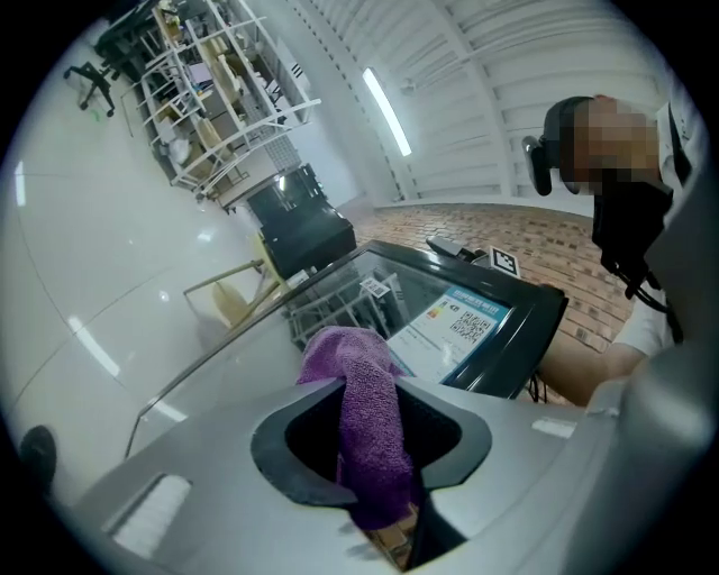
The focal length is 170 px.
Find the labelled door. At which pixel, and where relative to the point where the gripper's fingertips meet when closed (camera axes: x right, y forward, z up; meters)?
[456,327], offset (0.077, 0.033, 0.017)

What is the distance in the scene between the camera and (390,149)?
89.02 inches

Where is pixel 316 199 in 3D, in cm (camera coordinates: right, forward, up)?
(-32.2, 103.9, 59.8)

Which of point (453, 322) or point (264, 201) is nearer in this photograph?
point (453, 322)

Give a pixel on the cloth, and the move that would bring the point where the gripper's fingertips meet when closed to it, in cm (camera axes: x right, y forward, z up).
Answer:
(370,427), offset (-0.5, -3.3, -2.2)

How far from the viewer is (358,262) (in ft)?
1.149

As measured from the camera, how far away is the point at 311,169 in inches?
123.70

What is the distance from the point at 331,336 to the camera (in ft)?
0.373

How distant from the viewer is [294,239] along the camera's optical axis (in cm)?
90.8

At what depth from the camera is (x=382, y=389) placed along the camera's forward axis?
0.089m

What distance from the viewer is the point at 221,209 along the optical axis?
2.504 m

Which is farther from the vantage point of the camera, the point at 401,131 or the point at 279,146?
the point at 279,146

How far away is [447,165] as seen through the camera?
176.8cm

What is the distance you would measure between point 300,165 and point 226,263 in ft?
8.672

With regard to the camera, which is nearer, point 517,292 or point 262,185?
point 517,292

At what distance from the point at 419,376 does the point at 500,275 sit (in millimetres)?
139

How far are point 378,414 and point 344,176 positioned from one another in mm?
4288

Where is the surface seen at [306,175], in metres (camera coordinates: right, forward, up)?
(-1.273, 3.206, 2.468)

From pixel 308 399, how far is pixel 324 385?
0.016 m
